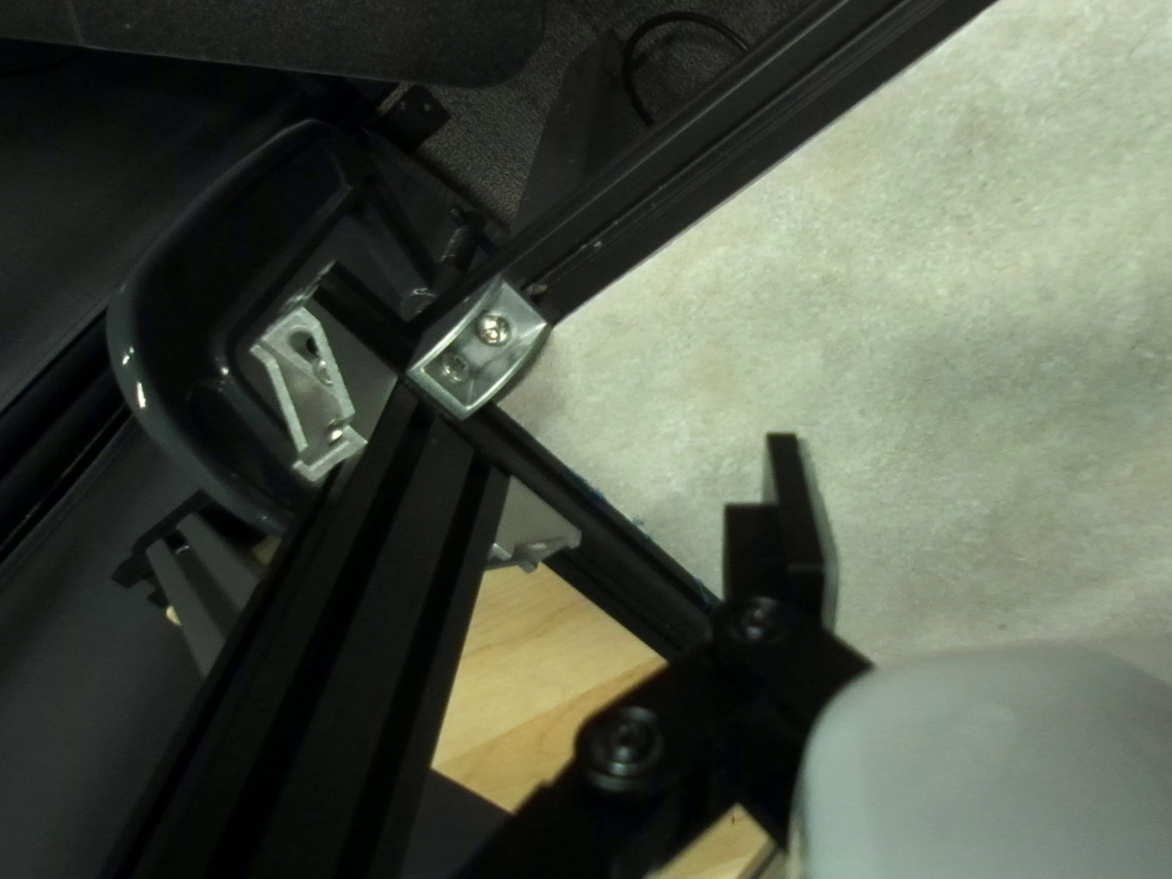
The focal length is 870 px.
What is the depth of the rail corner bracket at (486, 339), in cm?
22.6
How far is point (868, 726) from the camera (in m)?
0.075
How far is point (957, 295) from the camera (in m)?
0.227
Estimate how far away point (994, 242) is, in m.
0.218
